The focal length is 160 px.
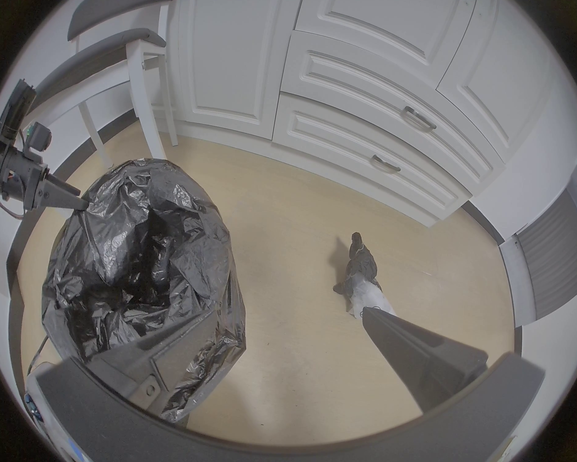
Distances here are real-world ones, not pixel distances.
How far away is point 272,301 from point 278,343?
0.308 ft

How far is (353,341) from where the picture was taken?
0.321 m

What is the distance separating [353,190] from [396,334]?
0.630 meters

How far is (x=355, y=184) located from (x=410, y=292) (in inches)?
17.13

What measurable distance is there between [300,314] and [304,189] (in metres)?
0.400

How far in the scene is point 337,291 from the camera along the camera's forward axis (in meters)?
0.380

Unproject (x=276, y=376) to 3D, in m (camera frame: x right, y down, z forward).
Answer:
(-0.023, 0.298, 0.256)

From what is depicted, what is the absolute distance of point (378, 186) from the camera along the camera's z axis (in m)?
0.553

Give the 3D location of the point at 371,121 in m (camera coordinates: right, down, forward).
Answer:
(0.240, -0.314, 0.372)

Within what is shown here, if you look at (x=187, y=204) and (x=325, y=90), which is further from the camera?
(x=325, y=90)

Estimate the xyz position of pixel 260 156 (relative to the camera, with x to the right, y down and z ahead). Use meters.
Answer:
(-0.113, -0.301, 0.605)

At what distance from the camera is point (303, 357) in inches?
11.26

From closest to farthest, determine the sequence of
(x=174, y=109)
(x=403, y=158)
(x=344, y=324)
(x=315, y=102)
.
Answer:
(x=344, y=324) < (x=315, y=102) < (x=403, y=158) < (x=174, y=109)

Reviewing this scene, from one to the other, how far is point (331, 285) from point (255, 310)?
7.74 inches

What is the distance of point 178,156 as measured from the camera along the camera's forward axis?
524 millimetres

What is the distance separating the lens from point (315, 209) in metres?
0.513

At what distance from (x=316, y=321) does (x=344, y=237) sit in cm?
26.0

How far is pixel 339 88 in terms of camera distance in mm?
330

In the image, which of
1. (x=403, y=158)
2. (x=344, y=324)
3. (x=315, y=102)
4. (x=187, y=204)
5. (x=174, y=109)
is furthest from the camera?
(x=174, y=109)

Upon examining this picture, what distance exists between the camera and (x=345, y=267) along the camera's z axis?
423mm

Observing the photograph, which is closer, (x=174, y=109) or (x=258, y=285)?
(x=258, y=285)

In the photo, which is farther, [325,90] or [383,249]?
[383,249]

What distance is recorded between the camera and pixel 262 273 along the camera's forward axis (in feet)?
1.212
